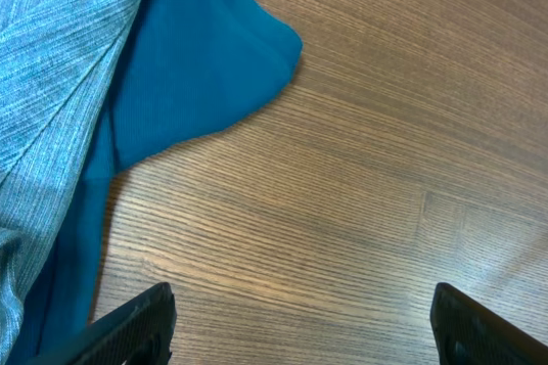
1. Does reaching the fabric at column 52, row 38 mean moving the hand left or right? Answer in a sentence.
In this image, the fabric at column 52, row 38 sits on the gripper's left.
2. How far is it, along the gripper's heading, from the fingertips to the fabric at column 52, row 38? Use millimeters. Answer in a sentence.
In the gripper's forward direction, the gap from the tips to the fabric at column 52, row 38 measures 88 mm.
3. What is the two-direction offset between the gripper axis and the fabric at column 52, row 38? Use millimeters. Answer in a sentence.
The sideways and vertical offset from the gripper's axis to the fabric at column 52, row 38 is 112 mm to the left and 65 mm up.
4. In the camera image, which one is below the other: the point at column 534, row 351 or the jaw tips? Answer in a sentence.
The point at column 534, row 351 appears below the jaw tips in the camera image.
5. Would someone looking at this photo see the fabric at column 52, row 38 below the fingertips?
No.
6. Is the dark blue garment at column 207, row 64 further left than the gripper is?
Yes.
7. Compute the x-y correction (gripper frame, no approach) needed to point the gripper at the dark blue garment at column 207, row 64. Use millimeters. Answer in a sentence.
To line the gripper up with the dark blue garment at column 207, row 64 in its own frame, it should move 57 mm to the left and 49 mm up.
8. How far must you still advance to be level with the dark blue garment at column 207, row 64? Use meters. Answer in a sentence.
In the gripper's forward direction, the gap from the tips to the dark blue garment at column 207, row 64 measures 0.131 m.
